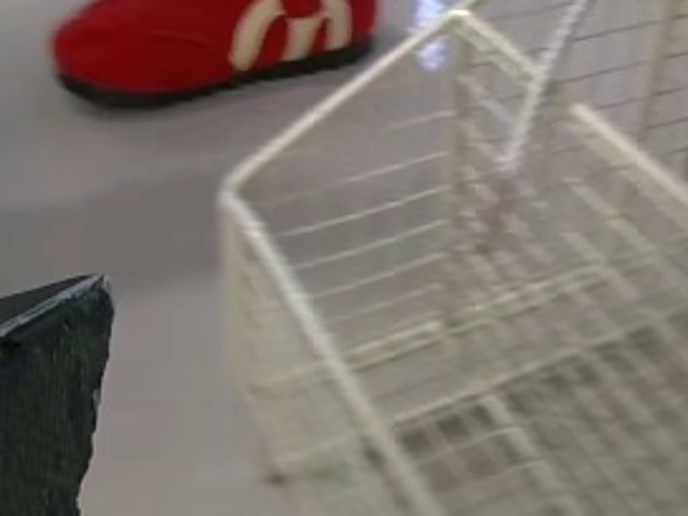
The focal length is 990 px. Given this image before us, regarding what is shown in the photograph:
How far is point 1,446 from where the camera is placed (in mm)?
77

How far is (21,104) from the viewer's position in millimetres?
454

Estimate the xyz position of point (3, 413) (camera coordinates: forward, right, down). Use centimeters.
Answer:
(7.8, -2.6, 1.2)

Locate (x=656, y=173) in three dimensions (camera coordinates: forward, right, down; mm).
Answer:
(208, 67, -18)

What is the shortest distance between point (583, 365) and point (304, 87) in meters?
0.211

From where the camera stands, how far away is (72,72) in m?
0.431

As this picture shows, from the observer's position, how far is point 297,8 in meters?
0.439

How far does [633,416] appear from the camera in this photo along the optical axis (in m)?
0.305

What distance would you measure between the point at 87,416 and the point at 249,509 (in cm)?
20.2

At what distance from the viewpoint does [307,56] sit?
1.560 ft

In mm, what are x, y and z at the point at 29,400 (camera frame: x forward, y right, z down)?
(83, -26, 12)

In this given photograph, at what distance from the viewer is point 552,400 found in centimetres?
31.3

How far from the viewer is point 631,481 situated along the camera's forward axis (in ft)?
0.950

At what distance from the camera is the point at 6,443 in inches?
3.08
